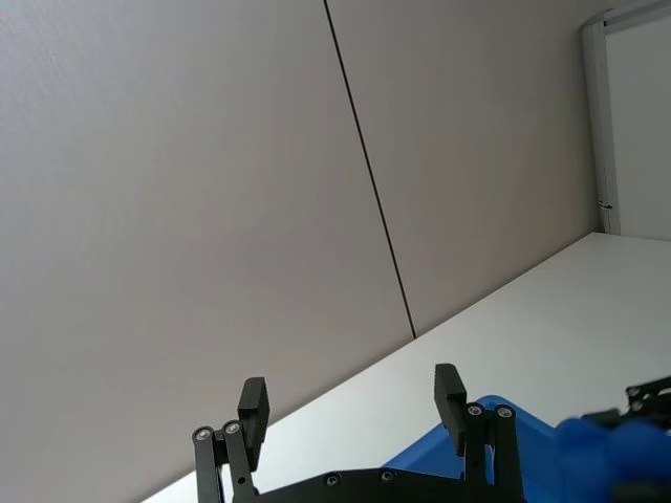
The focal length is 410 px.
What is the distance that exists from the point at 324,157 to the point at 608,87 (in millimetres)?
482

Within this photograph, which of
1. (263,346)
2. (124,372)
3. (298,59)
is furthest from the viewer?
(263,346)

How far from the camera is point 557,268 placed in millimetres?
675

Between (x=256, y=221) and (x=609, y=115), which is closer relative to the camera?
(x=256, y=221)

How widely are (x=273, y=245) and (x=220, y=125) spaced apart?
0.15 meters

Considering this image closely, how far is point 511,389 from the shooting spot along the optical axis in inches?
18.18

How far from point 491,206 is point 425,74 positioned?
22.7 centimetres

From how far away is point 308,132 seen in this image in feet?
1.62

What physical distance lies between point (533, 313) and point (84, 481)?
0.58 m

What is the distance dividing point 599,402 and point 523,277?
29.3 cm

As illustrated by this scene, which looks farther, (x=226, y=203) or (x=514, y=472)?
(x=226, y=203)

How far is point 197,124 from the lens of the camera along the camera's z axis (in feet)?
1.43

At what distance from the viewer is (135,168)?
41.5cm

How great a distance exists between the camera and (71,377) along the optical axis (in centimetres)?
41.3

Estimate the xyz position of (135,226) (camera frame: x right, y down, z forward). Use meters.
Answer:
(-0.207, -0.019, 0.422)

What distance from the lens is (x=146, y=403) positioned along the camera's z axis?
1.475 feet

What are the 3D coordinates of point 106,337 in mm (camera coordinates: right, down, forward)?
(-238, 96, 423)

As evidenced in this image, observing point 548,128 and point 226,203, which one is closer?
point 226,203

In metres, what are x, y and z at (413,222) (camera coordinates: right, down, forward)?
(0.107, -0.032, 0.581)

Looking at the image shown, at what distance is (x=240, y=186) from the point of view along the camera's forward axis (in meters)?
0.47

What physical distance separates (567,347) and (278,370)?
35.6 cm

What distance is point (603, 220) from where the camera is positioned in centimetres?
73.9

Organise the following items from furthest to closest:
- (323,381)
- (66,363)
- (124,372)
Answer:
(323,381), (124,372), (66,363)
